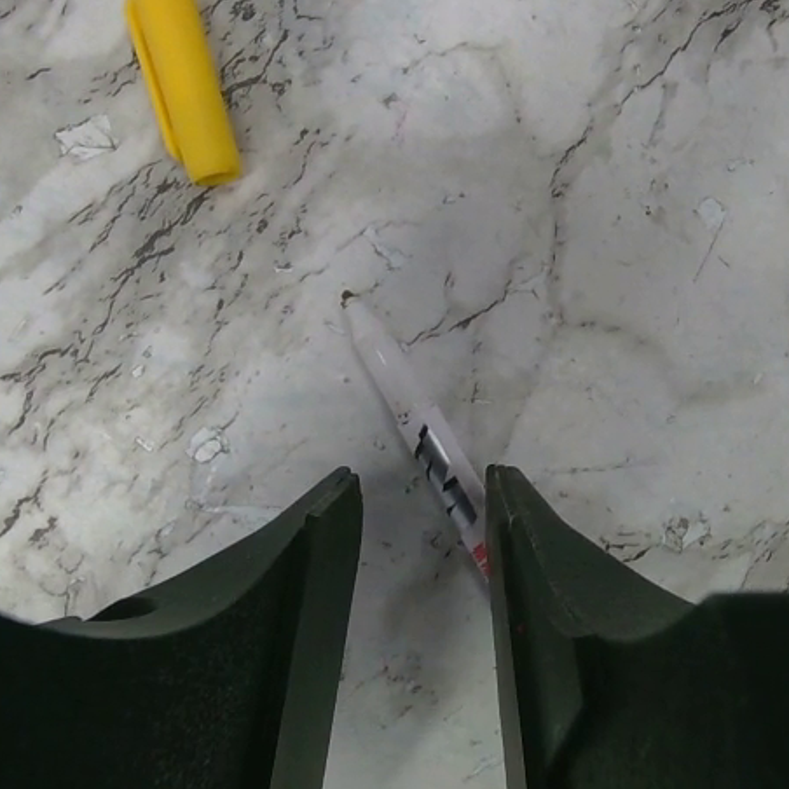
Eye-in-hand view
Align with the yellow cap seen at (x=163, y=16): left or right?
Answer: left
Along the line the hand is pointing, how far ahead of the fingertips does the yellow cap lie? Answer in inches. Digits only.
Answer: 2.4
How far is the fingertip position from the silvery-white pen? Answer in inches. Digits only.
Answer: 0.4
